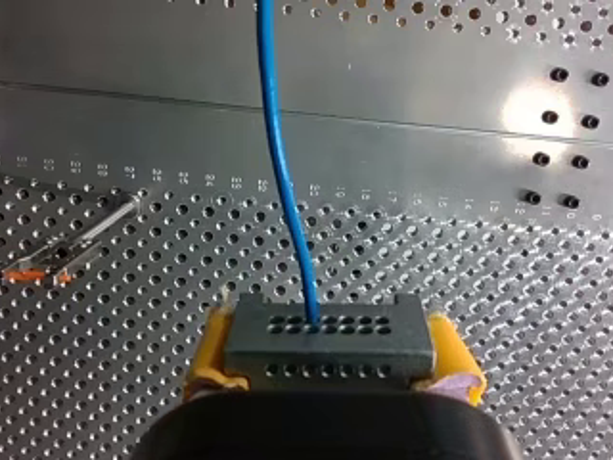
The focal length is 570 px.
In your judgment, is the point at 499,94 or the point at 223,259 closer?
the point at 499,94

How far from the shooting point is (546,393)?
0.486m

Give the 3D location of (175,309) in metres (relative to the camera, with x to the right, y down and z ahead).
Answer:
(-0.107, 0.065, 0.471)

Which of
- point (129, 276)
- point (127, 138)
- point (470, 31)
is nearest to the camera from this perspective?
point (470, 31)

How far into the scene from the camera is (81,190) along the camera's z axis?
445 mm

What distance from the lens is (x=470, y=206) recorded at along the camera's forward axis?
44.3cm

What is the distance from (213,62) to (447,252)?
227 millimetres

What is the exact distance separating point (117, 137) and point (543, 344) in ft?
1.233

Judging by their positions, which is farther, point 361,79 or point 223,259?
point 223,259

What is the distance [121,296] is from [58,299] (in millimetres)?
51

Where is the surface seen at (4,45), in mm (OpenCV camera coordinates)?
(-213, -130, 418)

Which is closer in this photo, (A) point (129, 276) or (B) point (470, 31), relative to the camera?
(B) point (470, 31)

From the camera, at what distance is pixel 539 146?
1.408ft

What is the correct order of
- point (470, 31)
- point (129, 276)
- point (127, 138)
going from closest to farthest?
point (470, 31) < point (127, 138) < point (129, 276)

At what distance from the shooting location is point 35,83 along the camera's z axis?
0.425m

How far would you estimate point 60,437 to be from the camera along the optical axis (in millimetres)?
506

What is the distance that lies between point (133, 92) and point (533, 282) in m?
0.340

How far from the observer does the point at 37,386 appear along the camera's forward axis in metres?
0.492

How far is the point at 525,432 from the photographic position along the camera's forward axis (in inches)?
19.53

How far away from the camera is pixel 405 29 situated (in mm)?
409

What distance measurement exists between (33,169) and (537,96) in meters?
0.377

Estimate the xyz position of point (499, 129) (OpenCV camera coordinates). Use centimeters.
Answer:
(14.2, -7.4, 42.6)

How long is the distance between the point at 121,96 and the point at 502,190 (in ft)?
0.961
